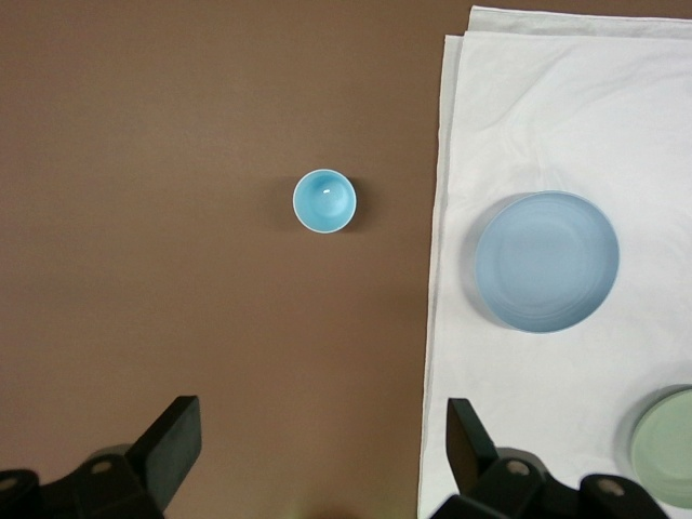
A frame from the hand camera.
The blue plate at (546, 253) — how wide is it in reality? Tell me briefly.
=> About 19.5 cm across.
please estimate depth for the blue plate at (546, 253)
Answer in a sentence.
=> The depth is 57.8 cm.
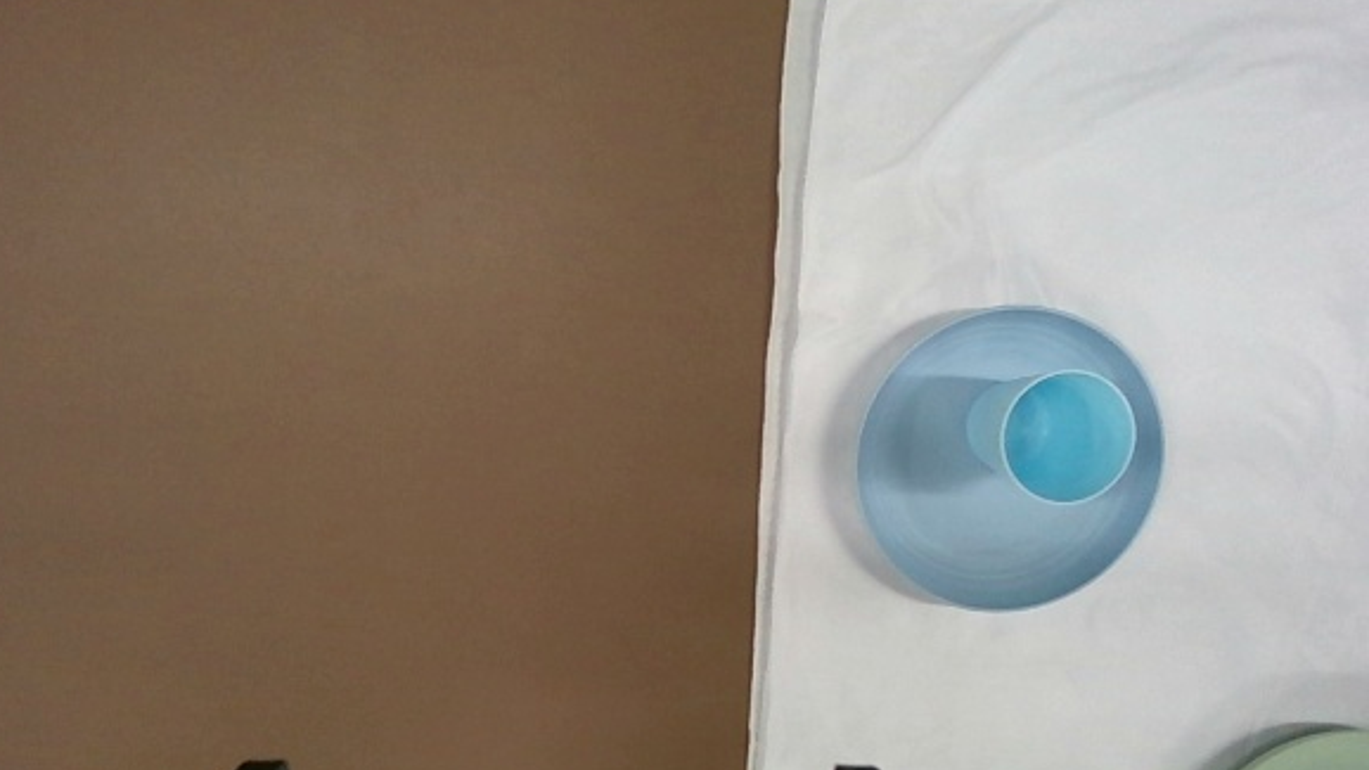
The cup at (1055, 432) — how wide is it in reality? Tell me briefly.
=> About 9.3 cm across.
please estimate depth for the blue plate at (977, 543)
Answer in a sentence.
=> The depth is 60.0 cm.
